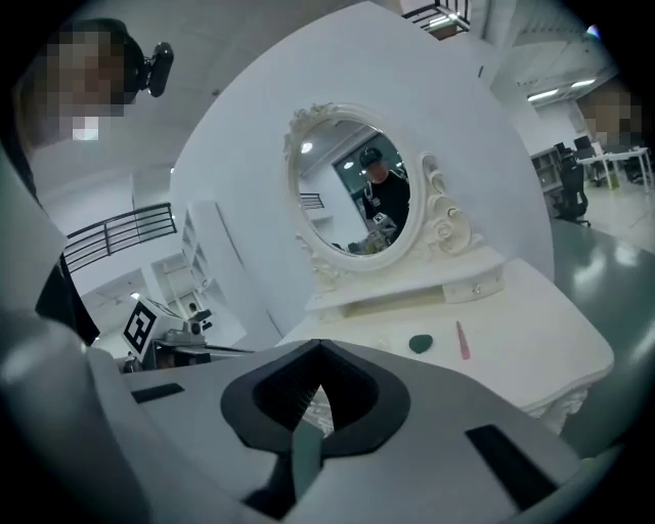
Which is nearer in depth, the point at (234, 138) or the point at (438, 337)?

The nearer to the camera, of the point at (234, 138) and the point at (438, 337), is the point at (438, 337).

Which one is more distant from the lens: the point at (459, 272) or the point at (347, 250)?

When the point at (459, 272) and the point at (347, 250) are compared by camera distance, the farther is the point at (347, 250).

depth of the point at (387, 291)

The estimated depth of the point at (387, 291) from the camera is 471 millimeters.

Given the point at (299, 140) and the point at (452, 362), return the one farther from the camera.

Comparing the point at (299, 140) with the point at (452, 362), the object at greater depth is the point at (299, 140).

